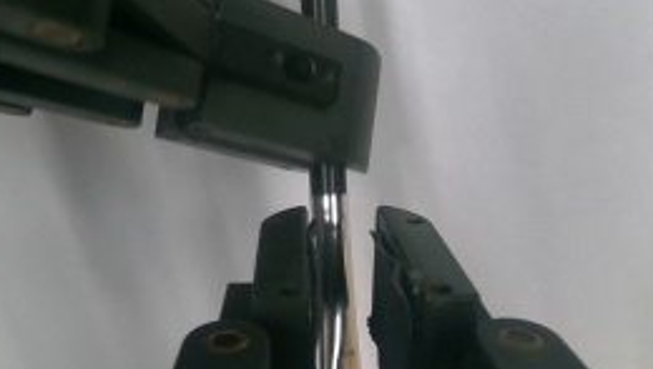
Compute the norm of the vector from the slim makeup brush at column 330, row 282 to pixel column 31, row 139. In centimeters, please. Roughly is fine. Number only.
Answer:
11
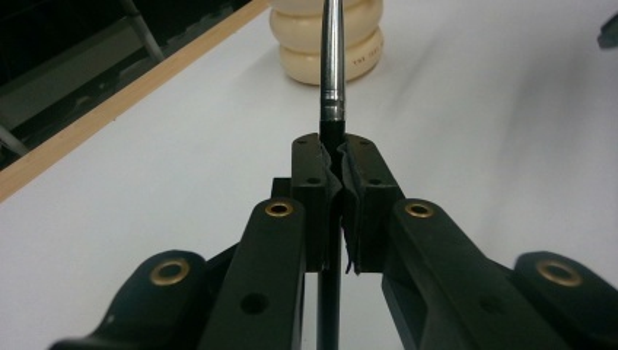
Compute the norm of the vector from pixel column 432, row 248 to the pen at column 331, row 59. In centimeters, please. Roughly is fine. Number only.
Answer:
7
